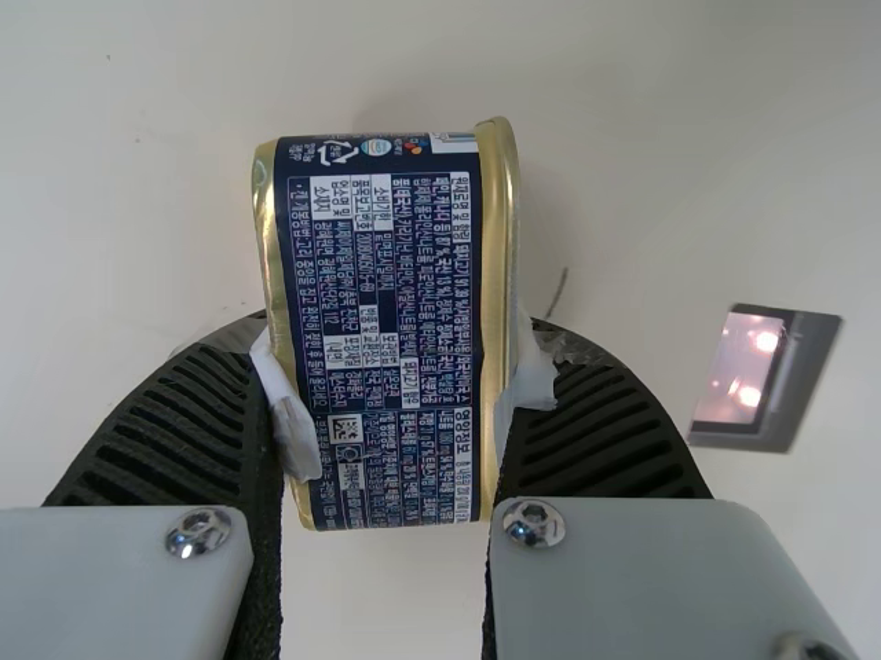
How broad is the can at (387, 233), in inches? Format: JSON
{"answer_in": 1.7}
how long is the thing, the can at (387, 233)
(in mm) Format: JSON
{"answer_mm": 77}
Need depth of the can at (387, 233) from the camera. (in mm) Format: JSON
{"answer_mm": 92}
